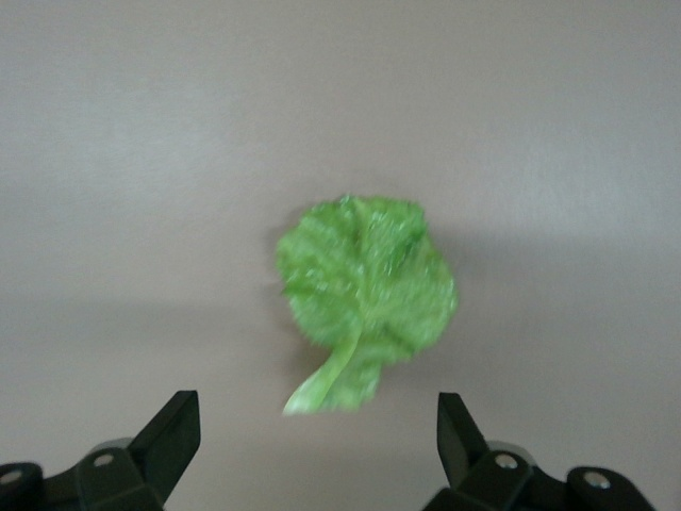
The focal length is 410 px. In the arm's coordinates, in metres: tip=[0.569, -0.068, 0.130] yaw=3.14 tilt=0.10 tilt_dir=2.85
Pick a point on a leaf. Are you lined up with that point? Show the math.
Leaf: at (369, 290)
Going straight down, the gripper lands at: (312, 336)
Offset right in the picture ≈ 0.040 m
Offset up in the picture ≈ 0.027 m
Picture right, in the arm's axes = (cos(yaw), sin(yaw)) = (cos(3.14), sin(3.14)) = (-1.000, 0.002)
Picture up, in the arm's axes = (-sin(yaw), cos(yaw)) = (-0.002, -1.000)
Move = offset right × picture right + offset up × picture up = 0.040 × (-1.000, 0.002) + 0.027 × (-0.002, -1.000) = (-0.040, -0.027) m
Goal = tip + move = (0.569, -0.068) + (-0.040, -0.027) = (0.529, -0.095) m
Length of the move = √((-0.040)² + (-0.027)²) = 0.048 m
Lined up (within 0.02 m)? 0.048 ≥ 0.02, so no
